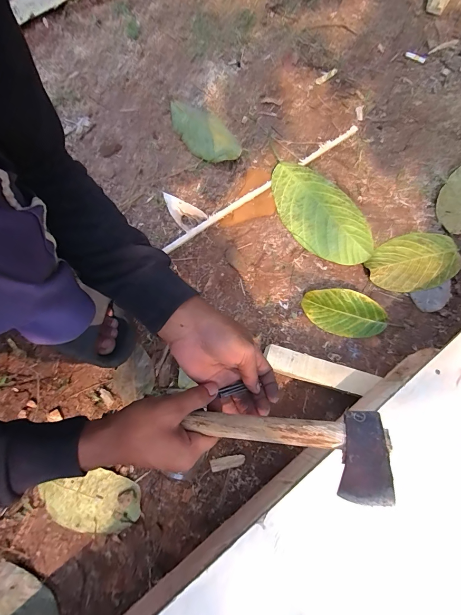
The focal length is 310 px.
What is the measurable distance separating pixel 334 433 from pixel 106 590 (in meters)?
0.42

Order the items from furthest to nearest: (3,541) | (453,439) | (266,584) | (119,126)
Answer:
1. (119,126)
2. (3,541)
3. (453,439)
4. (266,584)

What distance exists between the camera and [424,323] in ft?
1.74

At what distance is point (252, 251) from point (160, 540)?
19.06 inches

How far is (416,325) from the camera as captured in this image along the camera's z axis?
1.740 ft

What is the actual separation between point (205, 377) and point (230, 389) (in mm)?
38

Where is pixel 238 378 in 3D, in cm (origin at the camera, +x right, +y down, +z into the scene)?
(1.0, 8.5, 36.4)

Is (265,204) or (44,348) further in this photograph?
(265,204)

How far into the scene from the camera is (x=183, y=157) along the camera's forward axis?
1.994 ft

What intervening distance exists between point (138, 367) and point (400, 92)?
79.0 centimetres

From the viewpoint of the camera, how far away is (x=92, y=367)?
0.51m

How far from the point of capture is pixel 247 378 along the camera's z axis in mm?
348

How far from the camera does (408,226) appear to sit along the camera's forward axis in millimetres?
579

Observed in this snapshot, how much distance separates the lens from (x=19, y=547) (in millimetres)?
440

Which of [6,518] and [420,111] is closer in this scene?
[6,518]

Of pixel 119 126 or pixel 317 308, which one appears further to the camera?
pixel 119 126

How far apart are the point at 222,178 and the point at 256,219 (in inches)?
4.48

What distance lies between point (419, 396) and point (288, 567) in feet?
0.83

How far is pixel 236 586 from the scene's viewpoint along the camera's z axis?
325 mm

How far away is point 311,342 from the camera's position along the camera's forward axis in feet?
1.71

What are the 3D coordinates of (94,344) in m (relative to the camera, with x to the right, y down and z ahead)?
(-0.212, 0.057, 0.474)

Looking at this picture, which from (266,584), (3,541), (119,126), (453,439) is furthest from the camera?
(119,126)

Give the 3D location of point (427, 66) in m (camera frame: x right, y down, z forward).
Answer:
(0.441, -0.540, 0.683)
